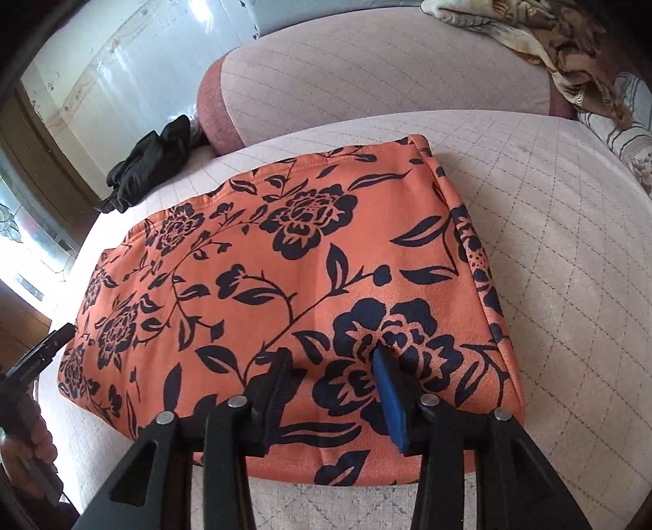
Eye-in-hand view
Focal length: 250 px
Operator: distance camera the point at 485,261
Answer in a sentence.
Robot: Along the camera's viewing axis, the point at 485,261 is 11.5 cm out.
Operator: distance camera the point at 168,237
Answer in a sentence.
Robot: Along the camera's viewing axis, the point at 168,237 is 24.3 cm out.
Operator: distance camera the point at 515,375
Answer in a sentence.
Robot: Along the camera's viewing axis, the point at 515,375 is 8.2 cm out.
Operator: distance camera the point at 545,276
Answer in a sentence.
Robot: Along the camera's viewing axis, the point at 545,276 is 13.2 cm out.
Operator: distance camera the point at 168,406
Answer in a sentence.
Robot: Along the camera's viewing axis, the point at 168,406 is 12.4 cm out.
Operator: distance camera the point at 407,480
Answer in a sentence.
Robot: Along the camera's viewing axis, the point at 407,480 is 8.0 cm out.
